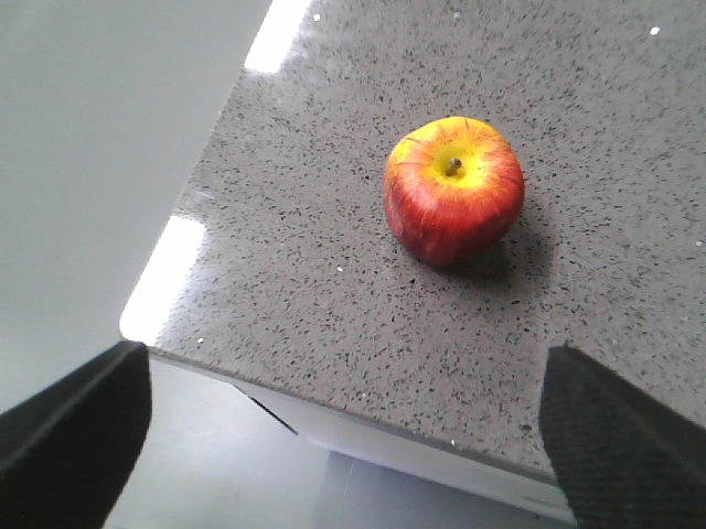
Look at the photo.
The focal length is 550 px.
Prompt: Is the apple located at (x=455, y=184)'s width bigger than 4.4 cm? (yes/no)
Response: Yes

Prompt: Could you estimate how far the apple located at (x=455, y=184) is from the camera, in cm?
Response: 25.9

